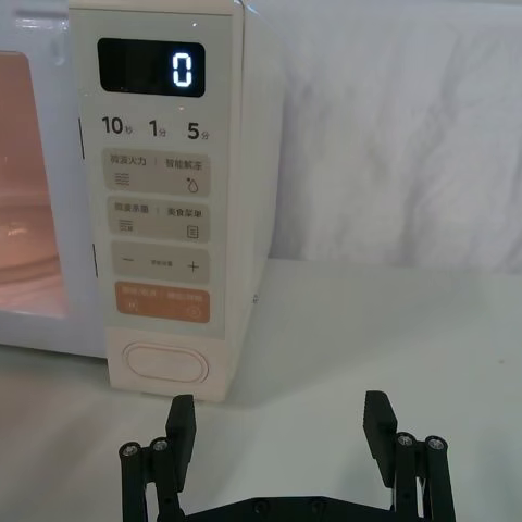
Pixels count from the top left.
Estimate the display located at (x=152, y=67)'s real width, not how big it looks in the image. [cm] It's about 2.4 cm across.
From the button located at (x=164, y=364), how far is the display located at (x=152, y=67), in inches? They're about 7.0 in apart.
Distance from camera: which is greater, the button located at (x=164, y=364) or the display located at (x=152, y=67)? The button is deeper.
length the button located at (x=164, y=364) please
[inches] Somewhere around 2.2 in.
